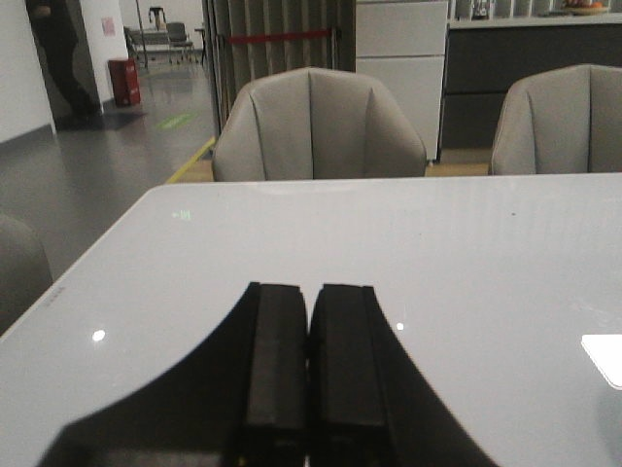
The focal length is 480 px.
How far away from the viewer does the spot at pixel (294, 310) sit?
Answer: Estimated at 0.101 meters.
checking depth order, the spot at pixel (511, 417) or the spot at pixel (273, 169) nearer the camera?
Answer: Closer: the spot at pixel (511, 417)
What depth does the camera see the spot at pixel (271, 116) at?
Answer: It's about 1.128 meters away.
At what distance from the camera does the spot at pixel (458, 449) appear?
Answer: Its depth is about 0.067 meters.
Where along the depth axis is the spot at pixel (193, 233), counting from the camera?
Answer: Approximately 0.710 meters.
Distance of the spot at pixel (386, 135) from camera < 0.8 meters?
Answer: no
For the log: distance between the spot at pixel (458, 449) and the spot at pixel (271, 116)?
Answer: Roughly 1.098 meters.
